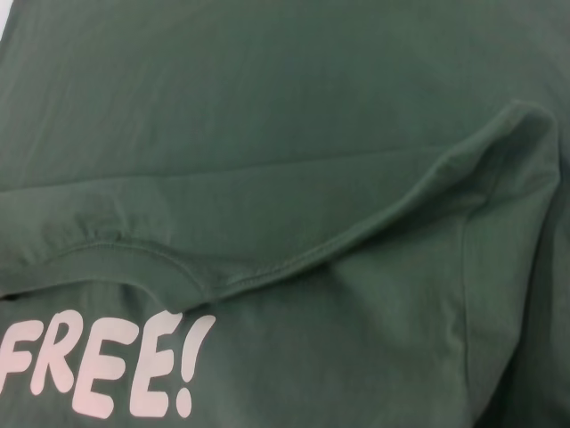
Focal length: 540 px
Question: I'd like the distance from the camera to point 301,338. Tell me briefly.
Answer: Approximately 257 mm.

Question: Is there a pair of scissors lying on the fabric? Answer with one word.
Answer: No

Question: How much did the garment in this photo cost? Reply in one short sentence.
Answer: The photo doesn't show what the garment cost, so I can't tell.

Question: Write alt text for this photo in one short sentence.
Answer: A rumpled dark green garment with pale lettering printed near its neckline.

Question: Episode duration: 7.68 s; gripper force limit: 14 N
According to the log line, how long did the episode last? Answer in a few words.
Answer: 7.68 s

Question: Please tell me the depth of point 72,330 as seen from the camera. Answer in a sentence.
Answer: That's 334 mm.

Question: From point 263,188, how far is the point at 293,259? Tell me briefly.
Answer: Estimated: 52 mm.

Question: the depth at the point at 293,259? Tell me briefly.
Answer: Maybe 278 mm.

